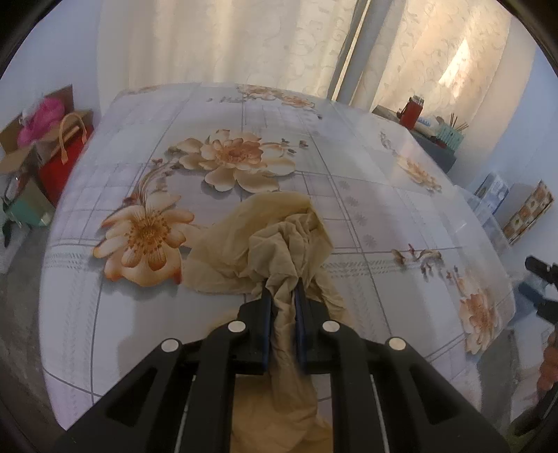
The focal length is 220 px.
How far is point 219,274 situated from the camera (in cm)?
12.8

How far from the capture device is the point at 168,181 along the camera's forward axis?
0.555 feet

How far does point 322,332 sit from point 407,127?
1.14 meters

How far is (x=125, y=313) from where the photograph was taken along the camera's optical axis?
0.10 metres

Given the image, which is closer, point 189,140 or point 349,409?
point 349,409

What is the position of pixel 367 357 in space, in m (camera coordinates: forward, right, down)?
(0.064, 0.032, 0.045)

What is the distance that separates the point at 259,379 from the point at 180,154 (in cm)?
21.1

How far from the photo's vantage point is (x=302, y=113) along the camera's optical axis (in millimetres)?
343

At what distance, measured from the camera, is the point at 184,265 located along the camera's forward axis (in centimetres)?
12.7

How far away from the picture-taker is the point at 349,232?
179 millimetres

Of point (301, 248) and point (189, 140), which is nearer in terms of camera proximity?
point (301, 248)

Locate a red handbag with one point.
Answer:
[66, 157]

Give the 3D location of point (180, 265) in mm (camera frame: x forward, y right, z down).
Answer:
(126, -63, 20)

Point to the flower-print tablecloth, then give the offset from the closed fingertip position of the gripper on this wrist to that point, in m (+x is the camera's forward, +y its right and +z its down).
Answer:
(105, 314), offset (-0.038, -0.106, 0.013)

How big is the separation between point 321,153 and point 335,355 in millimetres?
244

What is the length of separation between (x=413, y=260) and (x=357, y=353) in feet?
0.51

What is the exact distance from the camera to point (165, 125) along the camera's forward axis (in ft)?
0.76

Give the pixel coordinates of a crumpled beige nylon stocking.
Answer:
(244, 244)

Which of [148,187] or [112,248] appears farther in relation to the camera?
[148,187]

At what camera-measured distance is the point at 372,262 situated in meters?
0.16
